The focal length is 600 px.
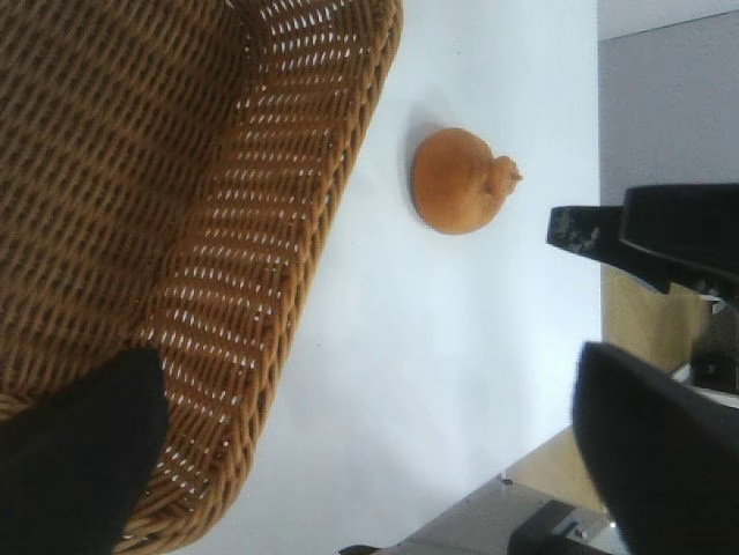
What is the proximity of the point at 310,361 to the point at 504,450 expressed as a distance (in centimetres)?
28.9

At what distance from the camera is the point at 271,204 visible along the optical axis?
0.289 metres

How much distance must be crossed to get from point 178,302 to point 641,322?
3.275 metres

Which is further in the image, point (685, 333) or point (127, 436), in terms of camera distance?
point (685, 333)

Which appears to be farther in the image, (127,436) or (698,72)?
(698,72)

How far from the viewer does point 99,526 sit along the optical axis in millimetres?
98

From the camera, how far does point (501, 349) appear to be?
590mm

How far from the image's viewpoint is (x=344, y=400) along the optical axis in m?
0.433

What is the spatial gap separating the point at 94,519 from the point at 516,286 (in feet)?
1.776

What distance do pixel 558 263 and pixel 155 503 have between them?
535 millimetres

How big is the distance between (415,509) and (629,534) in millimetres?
427

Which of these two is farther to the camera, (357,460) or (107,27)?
(357,460)

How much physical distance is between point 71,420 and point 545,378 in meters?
0.628

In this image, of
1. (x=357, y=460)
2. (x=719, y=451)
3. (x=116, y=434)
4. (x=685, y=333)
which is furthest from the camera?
(x=685, y=333)

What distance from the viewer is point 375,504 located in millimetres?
464

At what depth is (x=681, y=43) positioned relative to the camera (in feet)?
2.516

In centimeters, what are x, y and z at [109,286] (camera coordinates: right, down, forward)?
(-12.7, 1.1, 28.4)

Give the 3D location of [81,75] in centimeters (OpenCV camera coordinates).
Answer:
(-13.2, -8.3, 26.9)

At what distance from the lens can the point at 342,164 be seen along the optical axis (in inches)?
11.05

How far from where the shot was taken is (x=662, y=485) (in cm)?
9.3

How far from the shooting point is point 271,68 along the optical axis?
32.5cm

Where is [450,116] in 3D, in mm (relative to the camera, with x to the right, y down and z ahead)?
(63, -124, 508)

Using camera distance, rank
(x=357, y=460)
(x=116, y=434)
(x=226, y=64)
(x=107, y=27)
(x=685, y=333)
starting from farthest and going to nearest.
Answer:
(x=685, y=333) > (x=357, y=460) > (x=226, y=64) > (x=107, y=27) > (x=116, y=434)
